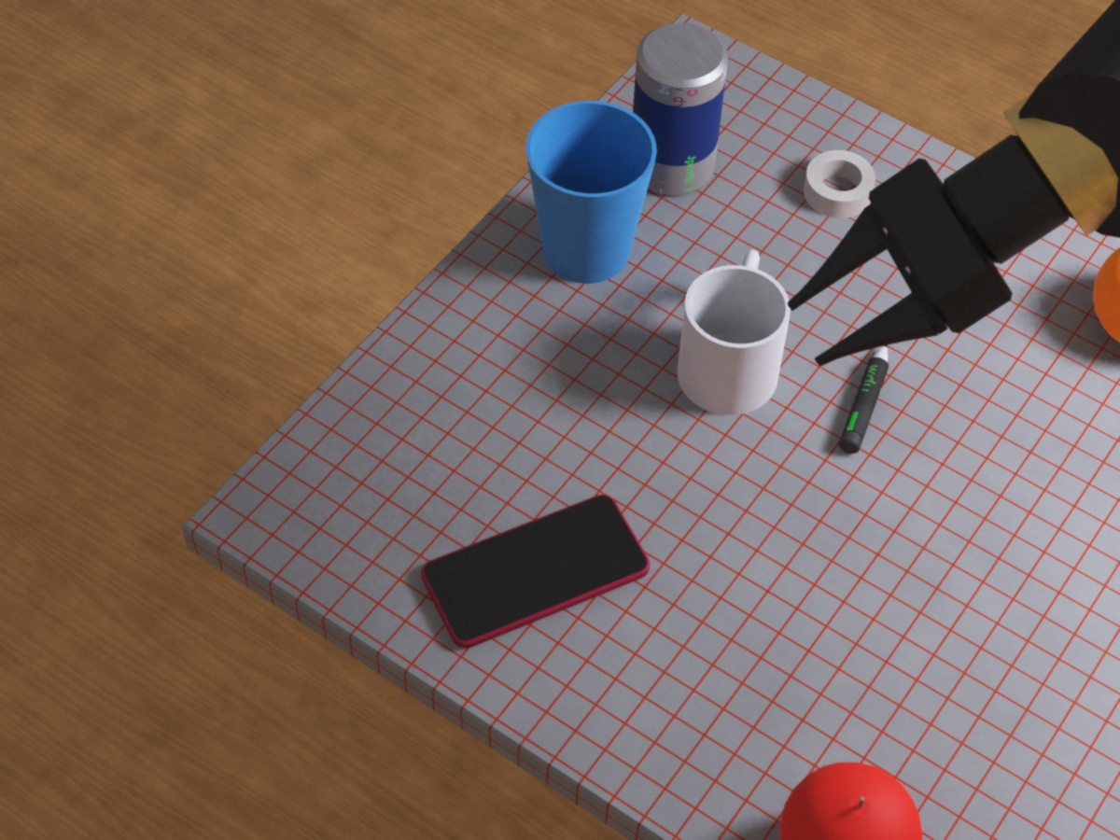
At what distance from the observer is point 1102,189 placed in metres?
1.015

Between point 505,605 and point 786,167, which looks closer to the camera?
point 505,605

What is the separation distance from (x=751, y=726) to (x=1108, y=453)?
1.103 ft

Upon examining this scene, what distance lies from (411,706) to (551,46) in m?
0.999

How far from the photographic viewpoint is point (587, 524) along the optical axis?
1314 millimetres

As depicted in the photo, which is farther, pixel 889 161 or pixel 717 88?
pixel 889 161

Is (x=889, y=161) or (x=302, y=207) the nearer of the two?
(x=889, y=161)

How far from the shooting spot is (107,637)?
2.110m

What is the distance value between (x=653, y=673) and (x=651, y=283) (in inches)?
12.70

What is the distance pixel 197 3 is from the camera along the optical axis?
267.8cm

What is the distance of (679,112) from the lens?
141.8 cm

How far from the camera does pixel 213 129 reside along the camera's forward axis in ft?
8.343

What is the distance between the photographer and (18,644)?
2103 mm

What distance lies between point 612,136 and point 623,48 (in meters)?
1.266

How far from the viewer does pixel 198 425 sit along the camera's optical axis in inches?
89.48

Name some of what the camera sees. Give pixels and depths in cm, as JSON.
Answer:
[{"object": "can", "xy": [681, 103], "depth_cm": 141.0}, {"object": "mug", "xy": [733, 319], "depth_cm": 140.0}]

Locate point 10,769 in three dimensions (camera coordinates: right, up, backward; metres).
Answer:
(-0.565, -0.359, -2.019)

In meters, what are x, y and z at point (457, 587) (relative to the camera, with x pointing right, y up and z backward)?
(-0.067, -0.110, -1.283)
